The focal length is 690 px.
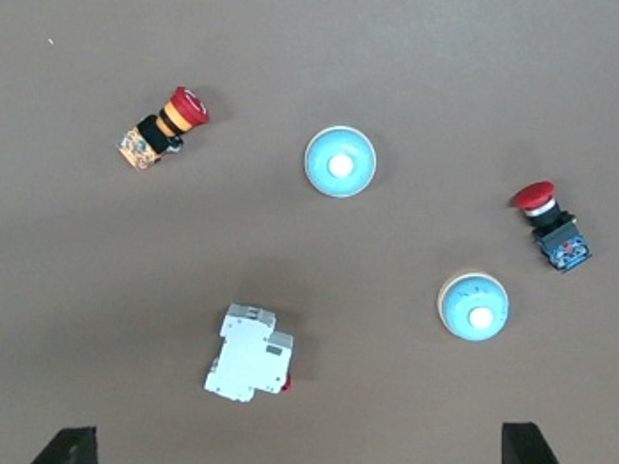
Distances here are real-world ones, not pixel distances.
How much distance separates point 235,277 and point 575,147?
0.33m

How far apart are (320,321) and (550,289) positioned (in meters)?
0.22

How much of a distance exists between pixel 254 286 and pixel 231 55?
211 millimetres

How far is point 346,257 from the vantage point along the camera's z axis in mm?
636

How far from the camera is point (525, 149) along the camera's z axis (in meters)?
0.61

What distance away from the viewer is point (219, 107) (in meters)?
0.61

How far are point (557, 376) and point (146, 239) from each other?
0.41m

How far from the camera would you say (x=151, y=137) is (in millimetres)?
590

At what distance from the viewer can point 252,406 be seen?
0.67m

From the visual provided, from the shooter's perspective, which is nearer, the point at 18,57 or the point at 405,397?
the point at 18,57

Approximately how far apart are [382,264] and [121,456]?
0.31 meters

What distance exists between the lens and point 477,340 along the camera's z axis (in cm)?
64.8

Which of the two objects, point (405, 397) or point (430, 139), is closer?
point (430, 139)

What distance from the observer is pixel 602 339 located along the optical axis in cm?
64.3

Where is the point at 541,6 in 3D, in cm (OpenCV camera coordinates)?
(20.5, -19.9, 58.3)

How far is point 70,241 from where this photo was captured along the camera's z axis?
0.64 metres

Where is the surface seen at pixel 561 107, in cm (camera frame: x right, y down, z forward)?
(22.7, -11.2, 60.1)

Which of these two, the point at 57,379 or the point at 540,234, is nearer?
the point at 540,234

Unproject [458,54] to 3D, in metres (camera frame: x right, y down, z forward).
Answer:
(0.132, -0.158, 0.595)

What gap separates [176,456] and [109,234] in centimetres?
22.5

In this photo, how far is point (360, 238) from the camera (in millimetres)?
632
